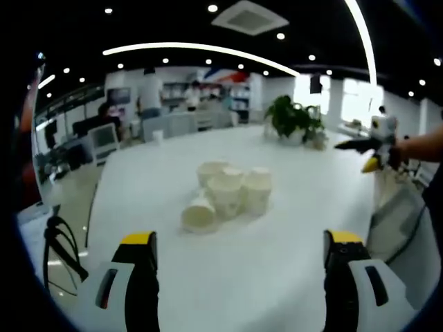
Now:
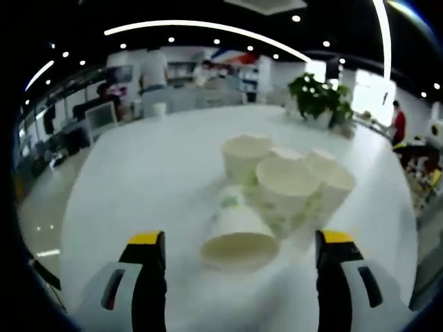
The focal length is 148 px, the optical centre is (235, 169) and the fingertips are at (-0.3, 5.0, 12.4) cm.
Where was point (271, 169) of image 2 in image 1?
[218, 180]
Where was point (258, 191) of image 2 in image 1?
[210, 191]
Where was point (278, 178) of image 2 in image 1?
[220, 184]
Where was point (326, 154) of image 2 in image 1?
[263, 170]
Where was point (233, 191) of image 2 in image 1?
[198, 192]
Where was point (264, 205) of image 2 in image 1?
[213, 197]
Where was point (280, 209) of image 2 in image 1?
[220, 200]
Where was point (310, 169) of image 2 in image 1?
[242, 179]
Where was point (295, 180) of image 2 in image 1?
[229, 185]
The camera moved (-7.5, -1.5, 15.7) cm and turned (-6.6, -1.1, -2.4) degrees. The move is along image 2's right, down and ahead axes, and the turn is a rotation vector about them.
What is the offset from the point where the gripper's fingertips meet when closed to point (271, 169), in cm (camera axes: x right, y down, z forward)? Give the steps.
Match in image 1: (218, 180)
Lens distortion: small
Without the rotation = (218, 180) rotated by (6.6, 1.1, 2.4) degrees = (221, 162)
Parallax in x = 221 - 271 = -50 px
Pixels from centre = 221 - 235 = -14 px
Depth = (focal length · move right - pixels from centre · move ahead) / parallax = (148 · (-7.5) - (-14) · 15.7) / (-50) = (-1110 - (-219.8)) / (-50) = -890.2 / (-50) = 17.8 cm
Right of the camera = (x - centre x) · depth / focal length = (271 - 235) · 17.8 / 148 = 4.3 cm
Down from the camera = (y - centre y) · depth / focal length = (169 - 169) · 17.8 / 148 = 0.0 cm
From the fingertips = (right, down, depth) - fingertips = (4.3, 0.0, 17.8) - (-0.3, 5.0, 12.4) = (4.6, -5.0, 5.4) cm
Would the fingertips close on that exact spot? no
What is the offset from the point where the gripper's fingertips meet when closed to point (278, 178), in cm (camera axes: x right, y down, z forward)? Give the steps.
Match in image 1: (220, 184)
Lens distortion: small
Without the rotation = (220, 184) rotated by (6.6, 1.1, 2.4) degrees = (223, 166)
Parallax in x = 223 - 278 = -55 px
Pixels from centre = 223 - 235 = -12 px
Depth = (focal length · move right - pixels from centre · move ahead) / parallax = (148 · (-7.5) - (-12) · 15.7) / (-55) = (-1110 - (-188.4)) / (-55) = -921.6 / (-55) = 16.8 cm
Right of the camera = (x - centre x) · depth / focal length = (278 - 235) · 16.8 / 148 = 4.9 cm
Down from the camera = (y - centre y) · depth / focal length = (178 - 169) · 16.8 / 148 = 1.0 cm
From the fingertips = (right, down, depth) - fingertips = (4.9, 1.0, 16.8) - (-0.3, 5.0, 12.4) = (5.2, -4.0, 4.4) cm
Would the fingertips close on that exact spot? no
